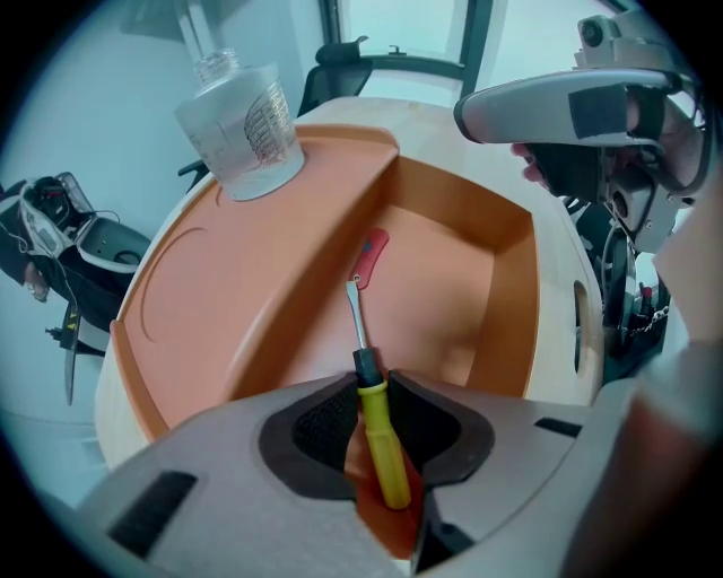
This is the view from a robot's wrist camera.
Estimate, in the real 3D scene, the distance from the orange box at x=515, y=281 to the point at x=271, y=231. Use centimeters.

About 16.3cm.

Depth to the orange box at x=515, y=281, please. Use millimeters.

About 102mm.

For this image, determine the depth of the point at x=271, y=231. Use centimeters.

About 8.2cm.

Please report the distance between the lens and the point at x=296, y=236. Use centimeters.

About 8.0cm.

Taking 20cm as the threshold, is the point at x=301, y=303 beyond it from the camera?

No.

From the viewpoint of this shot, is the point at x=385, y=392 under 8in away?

Yes.

